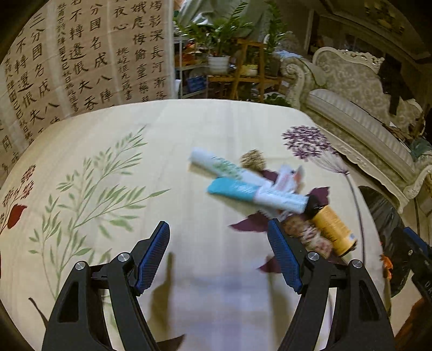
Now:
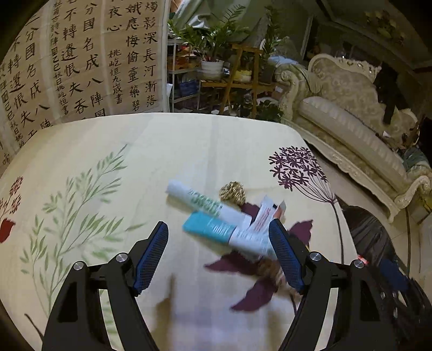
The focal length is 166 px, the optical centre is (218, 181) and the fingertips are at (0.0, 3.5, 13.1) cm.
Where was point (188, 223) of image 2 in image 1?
[212, 186]
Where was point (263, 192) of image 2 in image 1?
[280, 161]
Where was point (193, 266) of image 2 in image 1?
[217, 227]
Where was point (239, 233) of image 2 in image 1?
[263, 191]
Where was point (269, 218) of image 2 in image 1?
[289, 181]
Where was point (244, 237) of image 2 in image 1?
[269, 193]
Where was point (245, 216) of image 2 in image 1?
[266, 181]
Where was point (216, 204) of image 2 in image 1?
[238, 168]
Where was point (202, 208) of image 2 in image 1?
[225, 172]
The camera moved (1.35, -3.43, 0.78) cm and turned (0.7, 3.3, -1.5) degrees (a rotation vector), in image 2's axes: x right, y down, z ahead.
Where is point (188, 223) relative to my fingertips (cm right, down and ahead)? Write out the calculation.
Same point in image 1: (212, 186)
Lens distortion: small
Without the rotation = (212, 186) rotated by (-0.7, -3.3, 1.5) degrees = (202, 188)
Disparity in y = 188 - 223 = -35 px
Pixels from centre = 188 - 181 = 7 px
Depth = (focal length * move down - pixels from centre * move ahead) / disparity = (166 * (-3.43) - 7 * 0.78) / (-35) = (-569.38 - 5.46) / (-35) = -574.84 / (-35) = 16.4 cm
Right of the camera ~ -3.0 cm
Down from the camera ~ 4.3 cm
Offset = (right, down, depth) - fingertips = (-3.0, 4.3, 16.4) - (0.0, 3.5, 13.1) = (-3.0, 0.8, 3.3) cm
Between the fingers? no
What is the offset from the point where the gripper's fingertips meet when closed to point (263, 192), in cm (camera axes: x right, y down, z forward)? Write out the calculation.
Same point in image 1: (280, 161)
Lens distortion: small
Without the rotation = (280, 161) rotated by (-0.7, -3.3, 1.5) degrees = (270, 165)
Disparity in y = 165 - 192 = -27 px
Pixels from centre = 165 - 181 = -16 px
Depth = (focal length * move down - pixels from centre * move ahead) / disparity = (166 * (-3.43) - (-16) * 0.78) / (-27) = (-569.38 - (-12.48)) / (-27) = -556.9 / (-27) = 20.6 cm
Right of the camera = (x - centre x) * depth / focal length = (263 - 218) * 20.6 / 166 = 5.6 cm
Down from the camera = (y - centre y) * depth / focal length = (192 - 181) * 20.6 / 166 = 1.4 cm
Offset = (right, down, depth) - fingertips = (5.6, 1.4, 20.6) - (0.0, 3.5, 13.1) = (5.6, -2.1, 7.5) cm
Between the fingers? no
